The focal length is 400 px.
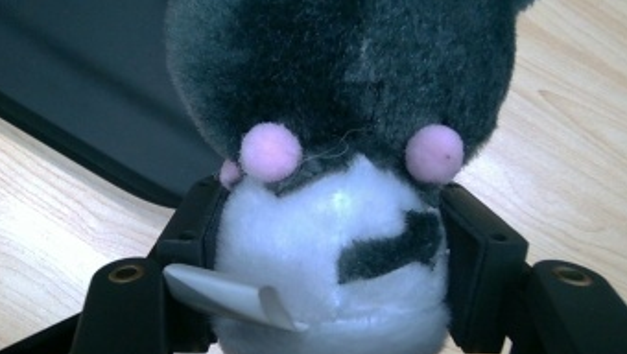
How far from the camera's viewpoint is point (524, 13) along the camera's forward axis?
0.957 feet

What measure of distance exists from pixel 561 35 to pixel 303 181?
29.6cm

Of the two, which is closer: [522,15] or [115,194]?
[115,194]

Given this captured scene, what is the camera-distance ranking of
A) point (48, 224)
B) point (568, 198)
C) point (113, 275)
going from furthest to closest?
point (568, 198)
point (48, 224)
point (113, 275)

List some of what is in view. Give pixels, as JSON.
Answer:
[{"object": "small plush toy", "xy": [343, 59]}]

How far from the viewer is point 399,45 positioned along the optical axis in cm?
6.9

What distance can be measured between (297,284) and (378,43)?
0.144ft

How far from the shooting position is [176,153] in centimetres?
26.2

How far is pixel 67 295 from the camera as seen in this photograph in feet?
0.815

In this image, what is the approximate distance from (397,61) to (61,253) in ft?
0.867

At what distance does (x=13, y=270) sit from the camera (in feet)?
0.812

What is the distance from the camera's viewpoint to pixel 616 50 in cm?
29.3

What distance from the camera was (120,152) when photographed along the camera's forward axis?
0.260 m

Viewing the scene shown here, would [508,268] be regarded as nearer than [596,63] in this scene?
Yes

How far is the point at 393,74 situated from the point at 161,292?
0.053 m

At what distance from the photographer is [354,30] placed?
67mm

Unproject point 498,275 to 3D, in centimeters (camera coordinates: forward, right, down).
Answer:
(7.8, 3.5, 1.9)

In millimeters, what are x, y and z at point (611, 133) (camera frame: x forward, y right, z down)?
(287, 205, -30)
